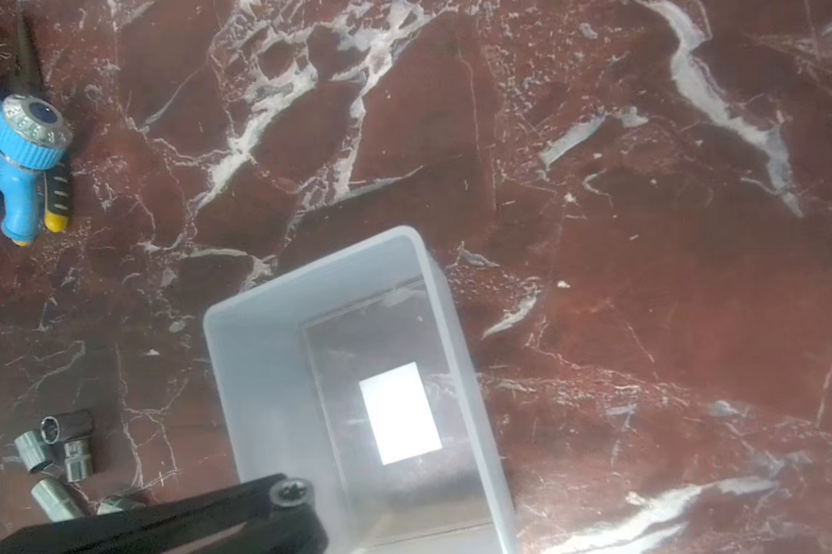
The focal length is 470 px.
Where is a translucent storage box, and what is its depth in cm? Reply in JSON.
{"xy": [350, 393], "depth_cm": 27.0}
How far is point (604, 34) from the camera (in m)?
0.229
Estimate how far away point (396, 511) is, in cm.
26.0
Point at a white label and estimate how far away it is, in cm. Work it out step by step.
Pixel: (405, 434)
Opposite edges: (370, 423), (428, 405)
Span in pixels = √((428 − 370)² + (423 − 405)²) = 61 px
Real span ≈ 3.5 cm
Distance = focal length × real span ÷ span in pixels = 470 × 3.5 ÷ 61 = 27.0 cm
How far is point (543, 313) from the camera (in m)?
0.238
